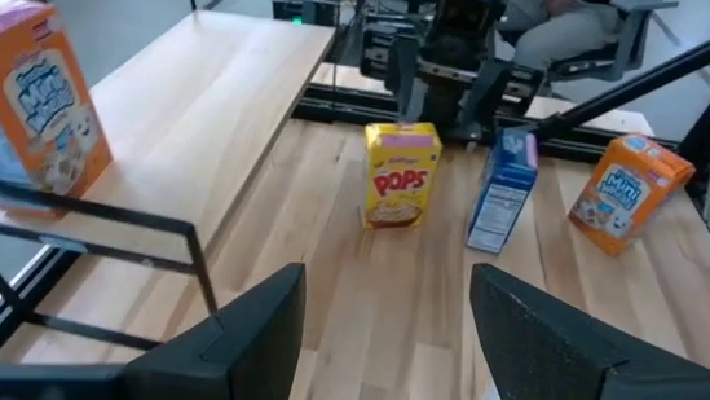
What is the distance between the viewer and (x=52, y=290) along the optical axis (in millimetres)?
413

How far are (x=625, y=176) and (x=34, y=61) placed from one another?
0.531 m

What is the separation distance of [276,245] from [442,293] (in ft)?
0.630

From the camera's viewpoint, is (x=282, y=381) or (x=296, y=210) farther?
(x=296, y=210)

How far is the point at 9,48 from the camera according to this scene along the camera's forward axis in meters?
0.230

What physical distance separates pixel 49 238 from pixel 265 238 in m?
0.228

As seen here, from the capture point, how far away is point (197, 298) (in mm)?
418

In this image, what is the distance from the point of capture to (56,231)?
280 mm

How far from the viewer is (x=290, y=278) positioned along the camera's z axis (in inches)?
3.66

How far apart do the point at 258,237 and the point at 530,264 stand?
1.037 feet

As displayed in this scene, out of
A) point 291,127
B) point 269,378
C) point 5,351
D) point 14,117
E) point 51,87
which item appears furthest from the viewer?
point 291,127

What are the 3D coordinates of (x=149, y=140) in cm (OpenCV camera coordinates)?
(-17.6, -5.1, 35.9)

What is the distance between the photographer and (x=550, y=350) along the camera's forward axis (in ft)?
0.228

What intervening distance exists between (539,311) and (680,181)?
46.3 cm

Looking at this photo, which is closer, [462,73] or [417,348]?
[417,348]

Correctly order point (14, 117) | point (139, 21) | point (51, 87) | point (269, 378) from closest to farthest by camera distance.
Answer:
point (269, 378), point (14, 117), point (51, 87), point (139, 21)

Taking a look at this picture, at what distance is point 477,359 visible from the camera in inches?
15.36

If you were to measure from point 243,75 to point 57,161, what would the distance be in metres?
0.220

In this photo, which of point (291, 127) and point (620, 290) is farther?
point (291, 127)

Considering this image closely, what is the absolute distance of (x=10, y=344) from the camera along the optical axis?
0.369 meters

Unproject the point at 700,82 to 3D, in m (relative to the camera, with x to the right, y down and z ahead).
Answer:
(2.009, -0.684, 2.421)

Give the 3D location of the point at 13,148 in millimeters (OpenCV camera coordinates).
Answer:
(-199, -30, 243)

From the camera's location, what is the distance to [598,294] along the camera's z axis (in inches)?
17.87
